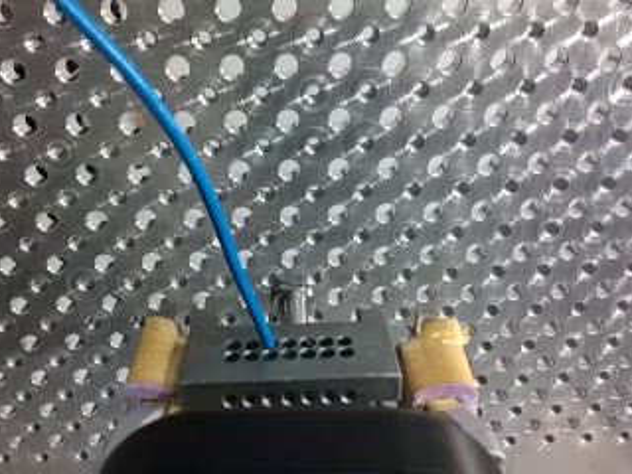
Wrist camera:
Along the camera's viewing axis, point x=289, y=316 is 24.8 centimetres out.
Seen from the camera, point x=44, y=437 lies at a depth of 29.1 centimetres.
The distance from the camera to point x=538, y=234 is 25.7 centimetres.
